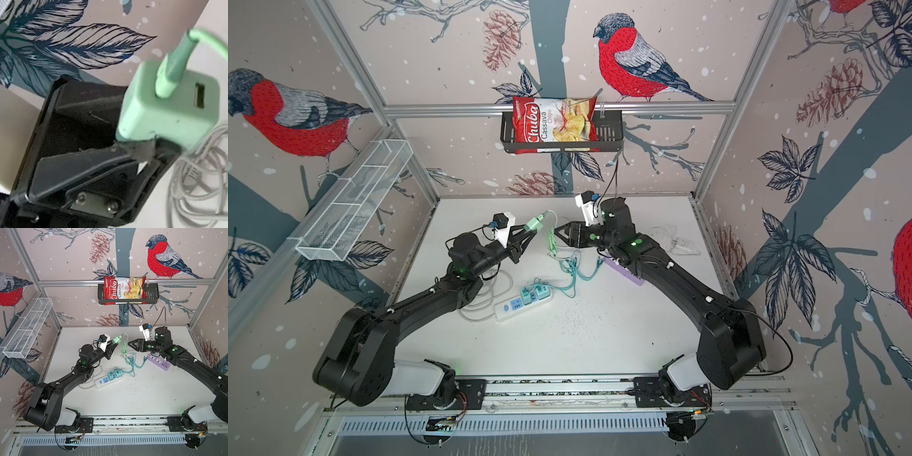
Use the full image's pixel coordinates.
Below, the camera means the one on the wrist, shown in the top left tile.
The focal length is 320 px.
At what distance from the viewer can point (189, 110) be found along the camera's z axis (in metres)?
0.137

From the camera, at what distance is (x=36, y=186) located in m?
0.193

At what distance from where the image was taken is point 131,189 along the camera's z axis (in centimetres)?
19.9

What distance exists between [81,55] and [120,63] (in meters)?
0.084

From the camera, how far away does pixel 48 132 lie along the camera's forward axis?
0.214 meters

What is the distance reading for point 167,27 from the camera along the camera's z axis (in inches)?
28.92

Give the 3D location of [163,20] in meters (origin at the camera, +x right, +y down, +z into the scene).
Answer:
(0.115, -0.202, 0.727)

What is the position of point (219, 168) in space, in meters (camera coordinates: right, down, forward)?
(0.150, 0.076, 0.443)

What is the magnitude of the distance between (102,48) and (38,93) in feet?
0.490

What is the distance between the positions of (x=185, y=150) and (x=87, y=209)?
70 mm

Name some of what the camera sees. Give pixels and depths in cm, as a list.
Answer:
- plug (168, 107): 13.6 cm

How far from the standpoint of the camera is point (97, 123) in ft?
0.734

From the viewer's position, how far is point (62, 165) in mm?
189

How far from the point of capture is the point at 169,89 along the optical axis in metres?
0.132
